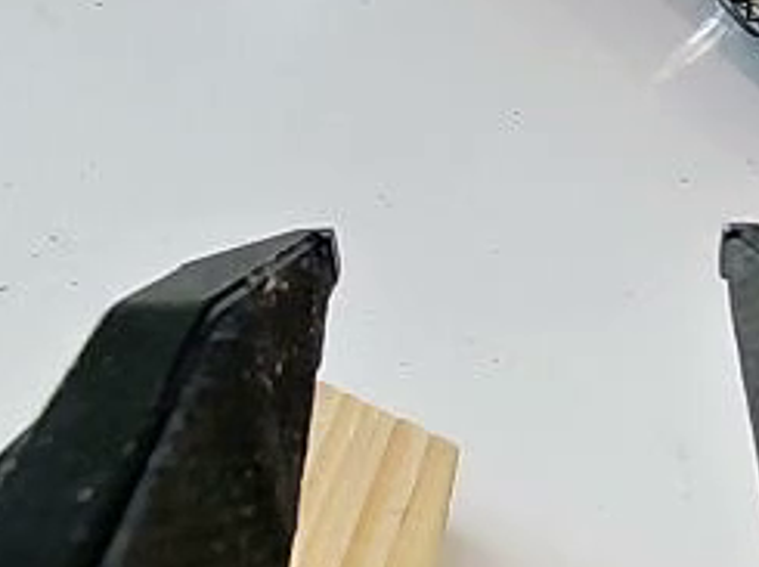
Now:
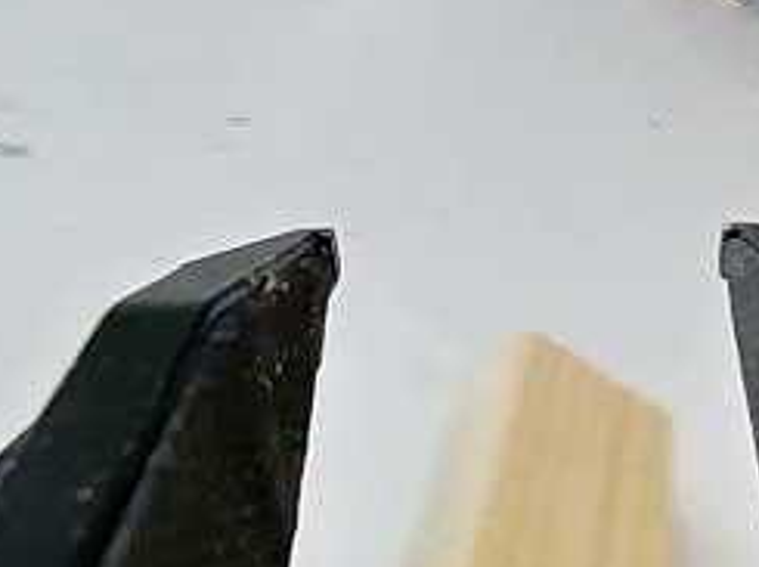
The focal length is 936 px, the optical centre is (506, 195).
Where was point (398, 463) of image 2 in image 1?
hidden
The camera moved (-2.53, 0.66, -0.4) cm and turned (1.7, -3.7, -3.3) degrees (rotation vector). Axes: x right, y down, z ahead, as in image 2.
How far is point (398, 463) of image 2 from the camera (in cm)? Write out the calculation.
Same point in image 1: hidden, so can't triangulate
Depth by eye ≈ 14.6 cm
